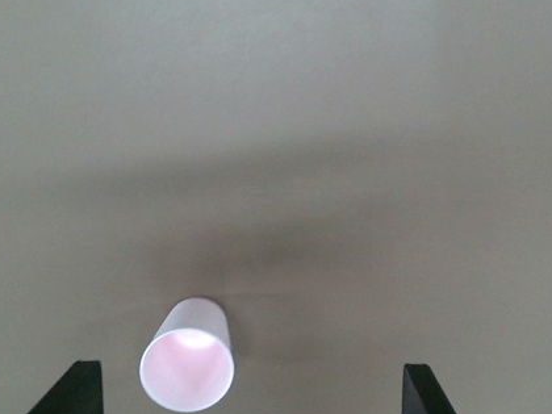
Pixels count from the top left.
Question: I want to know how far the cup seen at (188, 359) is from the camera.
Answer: 485 millimetres.

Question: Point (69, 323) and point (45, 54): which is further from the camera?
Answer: Point (69, 323).

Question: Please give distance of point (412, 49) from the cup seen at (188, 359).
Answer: 350 millimetres.

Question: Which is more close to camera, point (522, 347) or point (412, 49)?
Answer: Point (412, 49).

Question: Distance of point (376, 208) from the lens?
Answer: 482 millimetres.

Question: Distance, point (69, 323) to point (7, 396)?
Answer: 101 millimetres.

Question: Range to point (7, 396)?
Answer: 513 millimetres.

